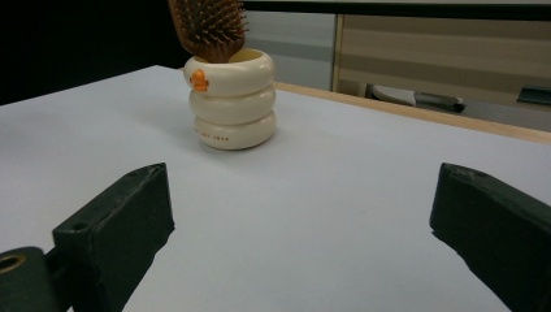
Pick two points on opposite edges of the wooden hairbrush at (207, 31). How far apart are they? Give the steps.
Actual size ≈ 7.3 cm
Endpoints: (177, 31), (243, 31)
Apparent size = 243 - 177 = 66 px
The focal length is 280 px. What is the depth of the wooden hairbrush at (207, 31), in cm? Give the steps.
Distance from the camera = focal length * actual size / apparent size = 280 * 7.3 / 66 = 31.0 cm
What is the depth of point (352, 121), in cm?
39.4
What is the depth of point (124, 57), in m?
0.981
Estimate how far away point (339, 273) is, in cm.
19.0
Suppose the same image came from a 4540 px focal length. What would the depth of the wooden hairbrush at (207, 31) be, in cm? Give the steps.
Distance from the camera = focal length * actual size / apparent size = 4540 * 7.3 / 66 = 502.2 cm
